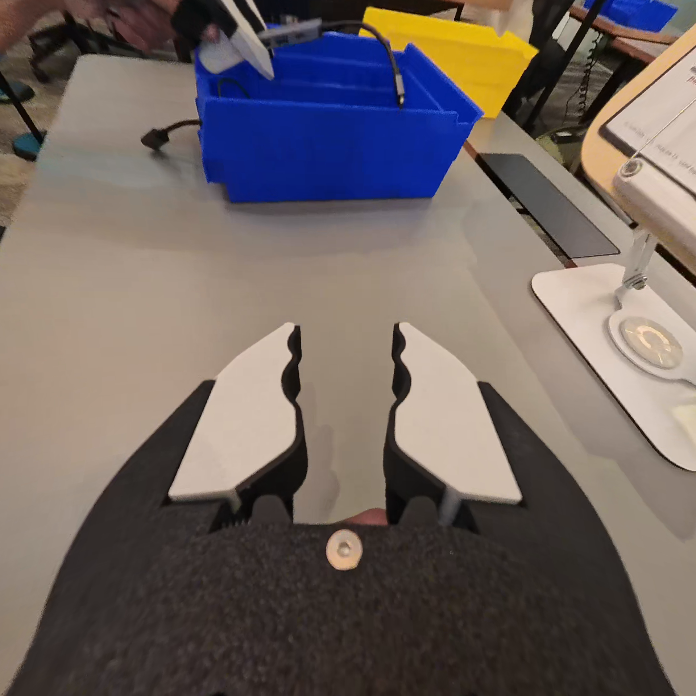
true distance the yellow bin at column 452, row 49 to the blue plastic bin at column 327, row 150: 36.5 cm
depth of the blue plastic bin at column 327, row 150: 30.4 cm
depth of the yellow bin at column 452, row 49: 46.4 cm
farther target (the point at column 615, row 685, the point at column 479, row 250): The point at column 479, row 250
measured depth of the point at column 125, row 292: 25.1 cm
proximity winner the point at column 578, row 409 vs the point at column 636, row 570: The point at column 636, row 570
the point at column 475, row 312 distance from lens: 30.2 cm
